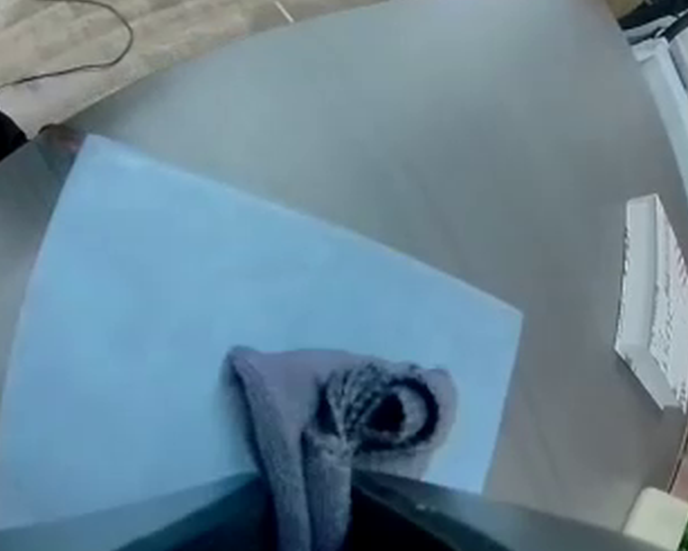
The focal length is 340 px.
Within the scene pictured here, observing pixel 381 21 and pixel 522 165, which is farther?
pixel 522 165

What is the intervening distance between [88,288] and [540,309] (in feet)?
0.797

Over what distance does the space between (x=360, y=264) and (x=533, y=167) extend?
0.173 meters

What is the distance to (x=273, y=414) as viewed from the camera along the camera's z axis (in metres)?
0.094

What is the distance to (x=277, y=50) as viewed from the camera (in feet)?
0.457

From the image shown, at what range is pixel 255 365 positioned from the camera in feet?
0.333

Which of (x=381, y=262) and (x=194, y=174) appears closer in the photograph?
(x=194, y=174)

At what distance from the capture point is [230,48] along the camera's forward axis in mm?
129

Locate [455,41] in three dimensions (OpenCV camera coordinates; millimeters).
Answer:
(76, -156, 202)

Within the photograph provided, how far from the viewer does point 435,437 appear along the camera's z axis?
104mm

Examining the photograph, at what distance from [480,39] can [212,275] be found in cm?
25.0

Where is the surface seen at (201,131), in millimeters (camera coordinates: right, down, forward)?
(-54, -56, 119)

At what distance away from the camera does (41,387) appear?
7.7cm

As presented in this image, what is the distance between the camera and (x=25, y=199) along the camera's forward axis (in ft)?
0.286

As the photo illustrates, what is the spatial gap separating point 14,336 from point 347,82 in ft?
0.567

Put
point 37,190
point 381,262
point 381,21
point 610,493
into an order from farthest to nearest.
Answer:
point 610,493
point 381,21
point 381,262
point 37,190

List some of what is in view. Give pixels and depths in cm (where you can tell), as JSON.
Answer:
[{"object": "bunched grey-blue cloth", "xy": [333, 421], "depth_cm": 10.0}, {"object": "printed book", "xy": [650, 300]}, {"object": "light blue notebook", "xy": [187, 320], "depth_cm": 10.2}]

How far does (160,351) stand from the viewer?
3.81 inches
